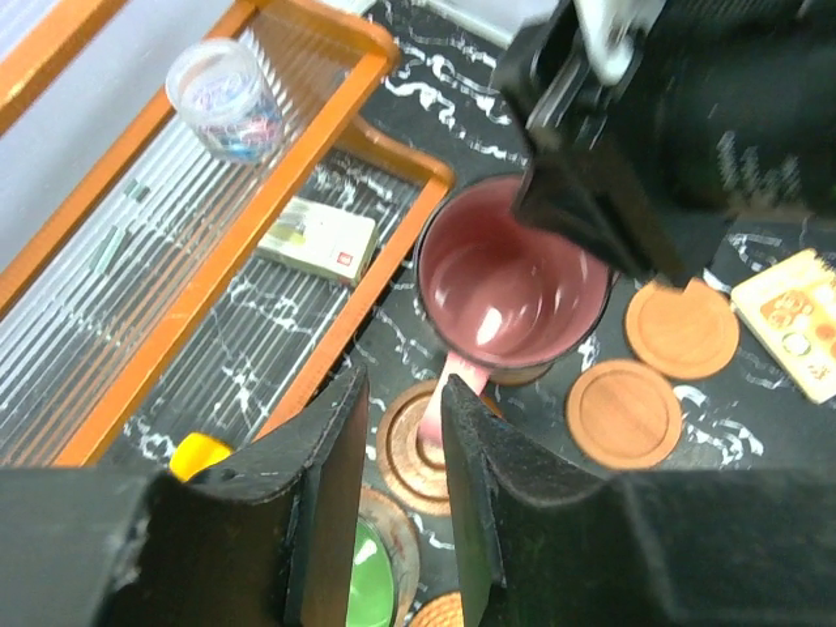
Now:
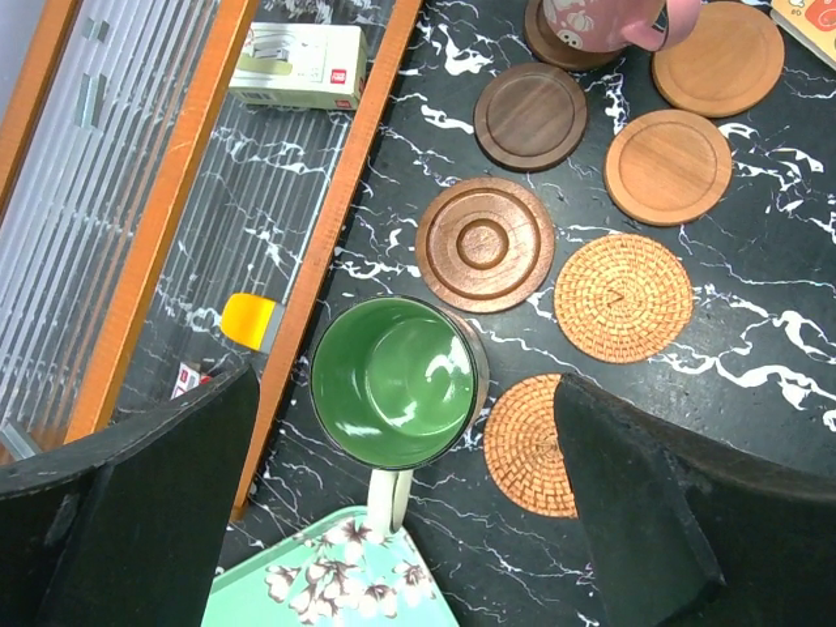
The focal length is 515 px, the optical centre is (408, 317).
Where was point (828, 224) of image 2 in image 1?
hidden
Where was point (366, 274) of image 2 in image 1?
hidden
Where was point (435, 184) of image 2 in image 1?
[410, 374]
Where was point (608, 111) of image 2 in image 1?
[580, 348]
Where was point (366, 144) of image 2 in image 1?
[355, 323]
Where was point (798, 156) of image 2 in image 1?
[742, 433]
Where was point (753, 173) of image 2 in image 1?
[699, 439]
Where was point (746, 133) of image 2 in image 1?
[698, 401]
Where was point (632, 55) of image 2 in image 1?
[611, 304]
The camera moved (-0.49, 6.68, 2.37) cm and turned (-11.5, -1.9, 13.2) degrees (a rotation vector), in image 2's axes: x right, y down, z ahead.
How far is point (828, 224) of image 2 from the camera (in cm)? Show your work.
In image 1: hidden, so can't triangulate
Estimated depth ~ 36.4 cm
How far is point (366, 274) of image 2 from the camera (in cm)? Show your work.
In image 1: hidden, so can't triangulate
Estimated depth ~ 43.2 cm
